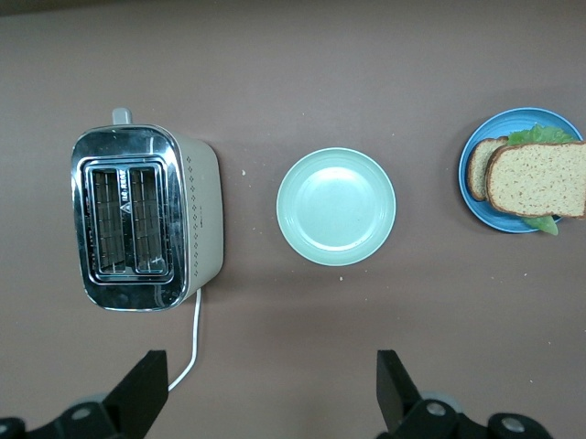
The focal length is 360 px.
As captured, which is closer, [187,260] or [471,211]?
[187,260]

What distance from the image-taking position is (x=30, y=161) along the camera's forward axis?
658 mm

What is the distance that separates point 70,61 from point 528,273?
2.908 ft

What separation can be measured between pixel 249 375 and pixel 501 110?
64.3cm

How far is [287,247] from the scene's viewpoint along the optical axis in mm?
633

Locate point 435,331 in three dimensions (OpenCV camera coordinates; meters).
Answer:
(0.247, 0.192, 0.626)

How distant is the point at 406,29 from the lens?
0.576 m

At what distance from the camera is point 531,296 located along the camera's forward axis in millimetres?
605

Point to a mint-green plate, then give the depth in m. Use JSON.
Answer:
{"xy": [336, 206], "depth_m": 0.609}

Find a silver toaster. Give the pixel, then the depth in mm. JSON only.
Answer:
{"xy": [146, 217], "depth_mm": 484}

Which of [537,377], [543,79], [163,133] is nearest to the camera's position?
[163,133]

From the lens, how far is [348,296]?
633 millimetres

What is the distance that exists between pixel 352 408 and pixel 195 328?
0.327m

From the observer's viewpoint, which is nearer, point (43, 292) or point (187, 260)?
point (187, 260)

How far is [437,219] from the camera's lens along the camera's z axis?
1.986 feet

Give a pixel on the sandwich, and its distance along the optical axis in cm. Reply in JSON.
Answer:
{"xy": [536, 178], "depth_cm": 52.6}

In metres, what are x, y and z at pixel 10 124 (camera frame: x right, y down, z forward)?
(-0.530, -0.184, 0.653)

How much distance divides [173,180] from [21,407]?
649 millimetres

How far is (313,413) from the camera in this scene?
665 mm

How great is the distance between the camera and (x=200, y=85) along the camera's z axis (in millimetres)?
615
